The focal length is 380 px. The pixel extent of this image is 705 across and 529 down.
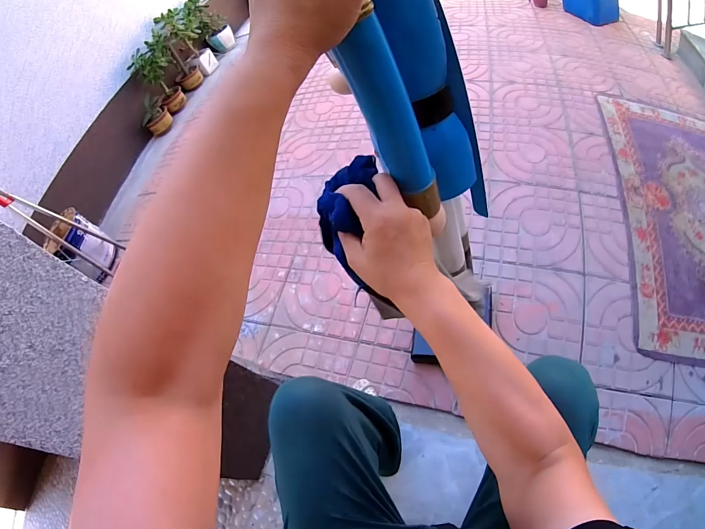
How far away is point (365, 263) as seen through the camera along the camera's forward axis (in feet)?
1.19

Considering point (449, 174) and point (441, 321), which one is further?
point (449, 174)

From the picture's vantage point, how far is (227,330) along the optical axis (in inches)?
8.08

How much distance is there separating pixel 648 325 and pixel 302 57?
1.01m

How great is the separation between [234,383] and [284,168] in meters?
0.97

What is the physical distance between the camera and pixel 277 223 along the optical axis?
136.3 cm

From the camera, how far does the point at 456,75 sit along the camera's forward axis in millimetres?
339

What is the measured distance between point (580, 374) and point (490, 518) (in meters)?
0.21

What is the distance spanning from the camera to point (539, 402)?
301mm

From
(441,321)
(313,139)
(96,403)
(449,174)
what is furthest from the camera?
(313,139)

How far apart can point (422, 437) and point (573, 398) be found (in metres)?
0.53

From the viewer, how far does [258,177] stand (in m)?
0.21

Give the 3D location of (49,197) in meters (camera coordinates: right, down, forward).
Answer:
(-1.590, -0.435, 1.547)

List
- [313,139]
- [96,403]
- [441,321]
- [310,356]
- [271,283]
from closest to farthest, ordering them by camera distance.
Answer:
[96,403] → [441,321] → [310,356] → [271,283] → [313,139]

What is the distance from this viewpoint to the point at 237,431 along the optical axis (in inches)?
31.22

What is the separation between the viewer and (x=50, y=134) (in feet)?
4.96

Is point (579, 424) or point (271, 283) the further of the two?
point (271, 283)

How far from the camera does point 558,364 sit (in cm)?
41.3

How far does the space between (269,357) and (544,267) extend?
2.716 feet

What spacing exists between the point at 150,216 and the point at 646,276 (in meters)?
1.12

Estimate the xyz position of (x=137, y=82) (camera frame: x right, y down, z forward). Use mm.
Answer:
(-1258, -1185, 1888)

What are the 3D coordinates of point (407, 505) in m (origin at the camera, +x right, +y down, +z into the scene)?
(0.145, 0.540, 0.739)

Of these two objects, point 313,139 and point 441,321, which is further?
point 313,139
